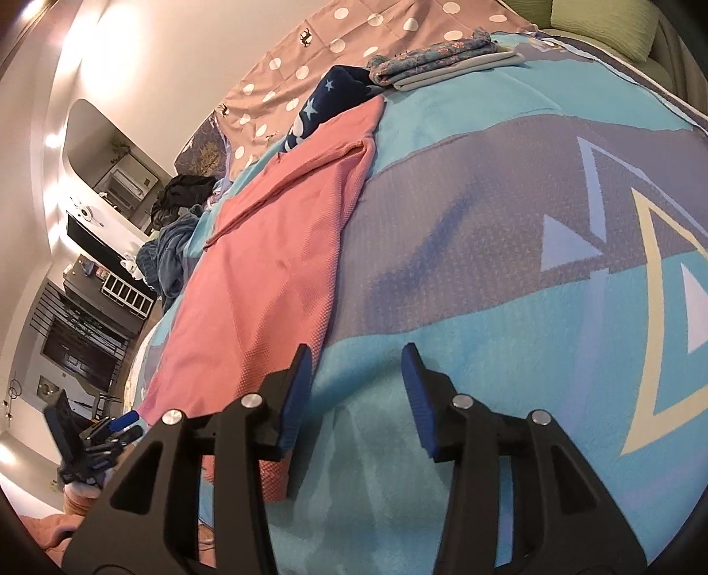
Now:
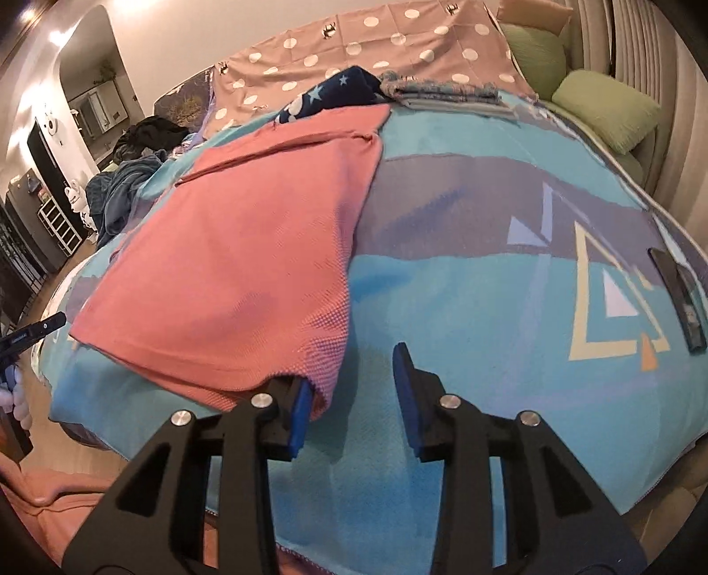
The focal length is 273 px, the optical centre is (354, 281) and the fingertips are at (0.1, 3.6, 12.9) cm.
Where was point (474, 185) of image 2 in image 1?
[487, 176]
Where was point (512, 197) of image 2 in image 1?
[540, 177]
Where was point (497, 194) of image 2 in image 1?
[520, 183]
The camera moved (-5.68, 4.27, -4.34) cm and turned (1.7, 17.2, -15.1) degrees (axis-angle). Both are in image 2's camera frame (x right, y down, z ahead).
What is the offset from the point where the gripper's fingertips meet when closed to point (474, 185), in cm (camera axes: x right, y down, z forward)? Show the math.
Same point in image 1: (487, 176)
Lens distortion: large, but it has little effect on this depth
Without the rotation = (487, 176) rotated by (-1.7, -17.2, 15.1) degrees = (415, 219)
Shift in x = 415 - 474 = -59 px
Pixels from centre = 415 - 354 = 61 px
Depth = (focal length * move right - pixels from centre * move ahead) / shift = (273 * (-5.68) - 61 * (-4.34)) / (-59) = (-1550.64 - (-264.74)) / (-59) = -1285.9 / (-59) = 21.8 cm
Right of the camera: about 10.7 cm
Down from the camera: about -8.6 cm
Offset = (right, down, depth) - fingertips = (10.7, -8.6, 21.8) - (0.1, 3.6, 12.9) = (10.6, -12.2, 8.9) cm
Between the fingers? no
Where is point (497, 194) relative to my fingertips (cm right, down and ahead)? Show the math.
Same point in image 1: (520, 183)
Lens distortion: large, but it has little effect on this depth
Without the rotation = (520, 183) rotated by (-1.7, -17.2, 15.1) degrees = (438, 234)
Shift in x = 438 - 497 = -59 px
Pixels from centre = 438 - 354 = 84 px
Depth = (focal length * move right - pixels from centre * move ahead) / shift = (273 * (-5.68) - 84 * (-4.34)) / (-59) = (-1550.64 - (-364.56)) / (-59) = -1186.08 / (-59) = 20.1 cm
Right of the camera: about 12.1 cm
Down from the camera: about -7.3 cm
Offset = (right, down, depth) - fingertips = (12.1, -7.3, 20.1) - (0.1, 3.6, 12.9) = (12.0, -10.9, 7.2) cm
Between the fingers? no
